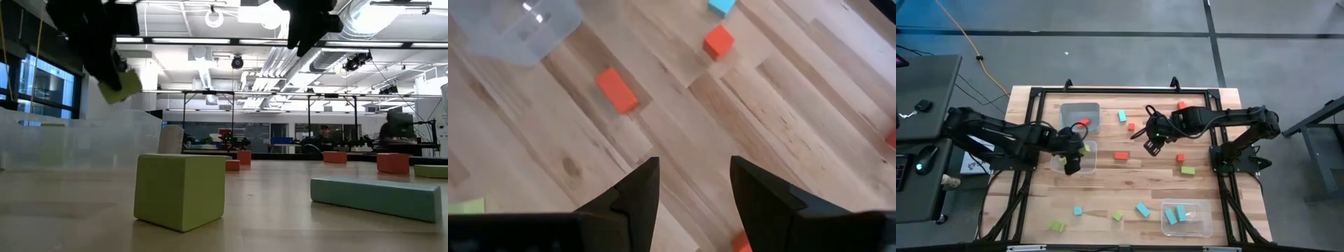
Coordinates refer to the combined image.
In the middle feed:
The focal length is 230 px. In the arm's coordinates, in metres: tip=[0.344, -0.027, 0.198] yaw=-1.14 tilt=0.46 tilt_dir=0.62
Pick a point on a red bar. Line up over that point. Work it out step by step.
Red bar: at (616, 90)
Spot straight below the gripper: (698, 153)
Gap right in the image ≈ -0.112 m
Gap up in the image ≈ 0.085 m
Image right, in the arm's axes = (cos(yaw), sin(yaw)) = (cos(-1.14), sin(-1.14)) = (0.418, -0.909)
Image up, in the arm's axes = (-sin(yaw), cos(yaw)) = (0.909, 0.418)
Move = gap right × image right + gap up × image up = -0.112 × (0.418, -0.909) + 0.085 × (0.909, 0.418) = (0.030, 0.137) m
Goal = tip + move = (0.344, -0.027) + (0.030, 0.137) = (0.374, 0.110) m
Distance to move = √(0.030² + 0.137²) = 0.140 m
Lined up to begin with (within 0.02 m)? 0.140 ≥ 0.02, so no
